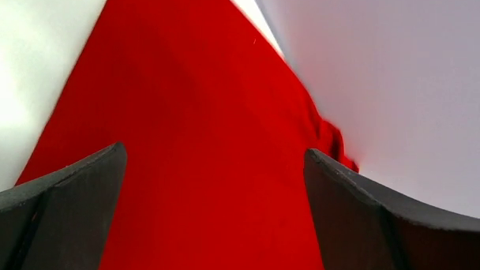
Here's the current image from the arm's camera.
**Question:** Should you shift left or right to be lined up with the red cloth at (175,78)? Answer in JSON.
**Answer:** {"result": "left"}

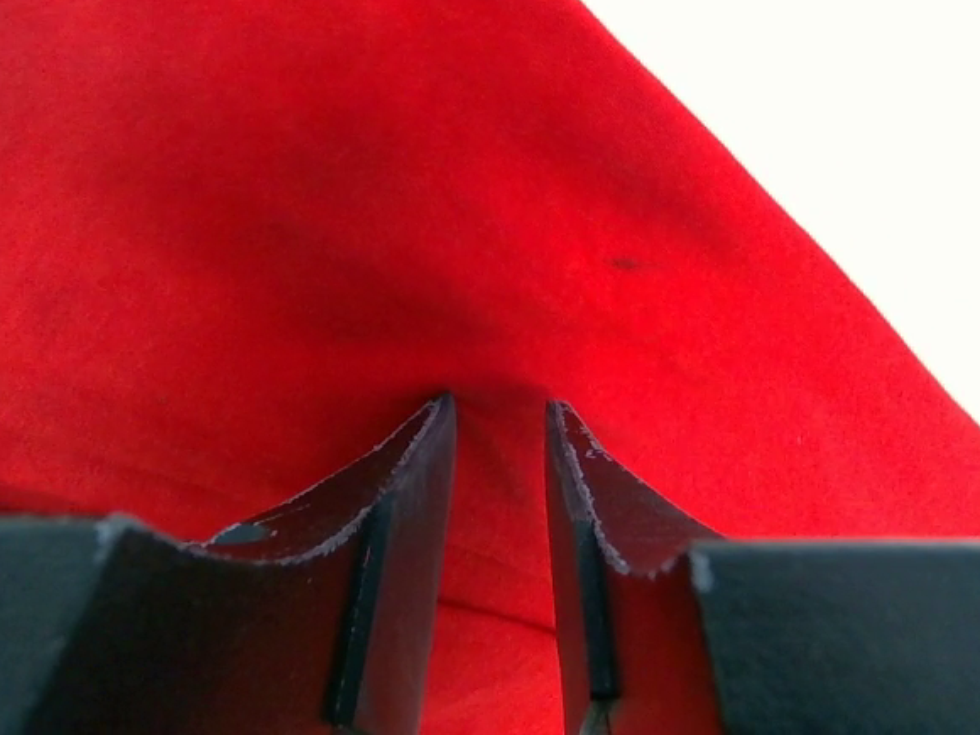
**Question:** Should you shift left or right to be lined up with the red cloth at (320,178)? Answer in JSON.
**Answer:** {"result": "left"}

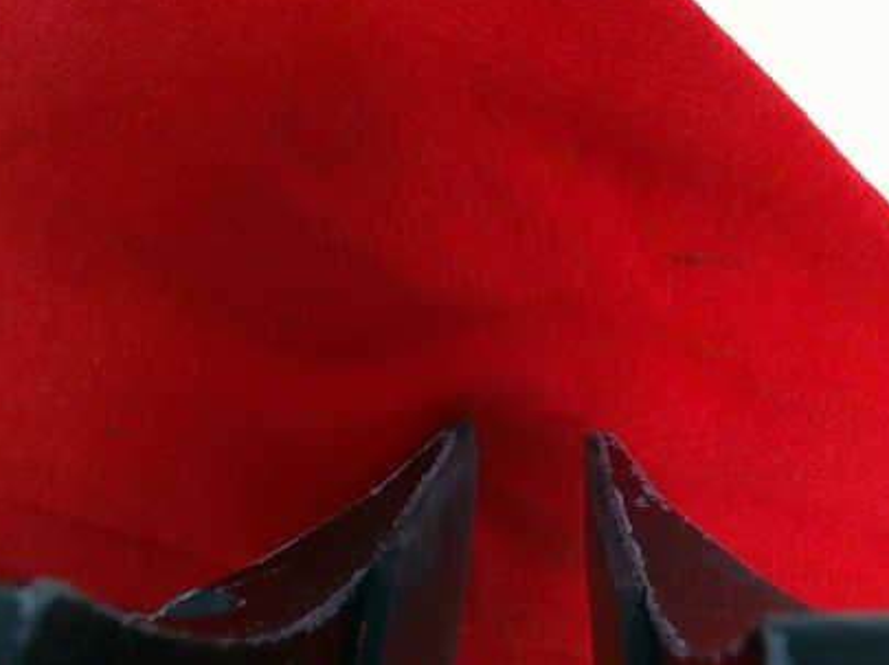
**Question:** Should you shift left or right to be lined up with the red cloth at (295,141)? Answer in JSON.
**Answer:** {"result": "left"}

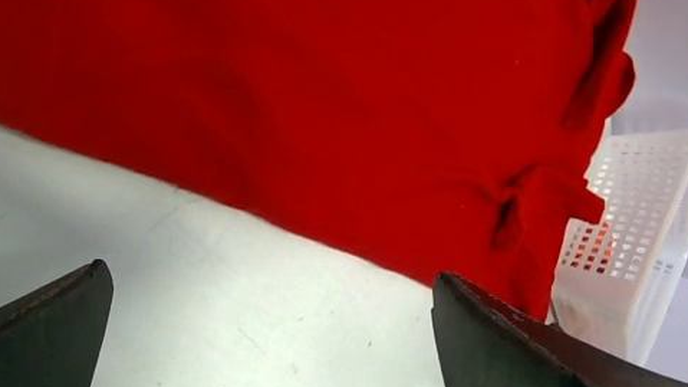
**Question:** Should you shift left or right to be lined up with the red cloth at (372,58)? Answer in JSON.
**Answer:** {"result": "right"}

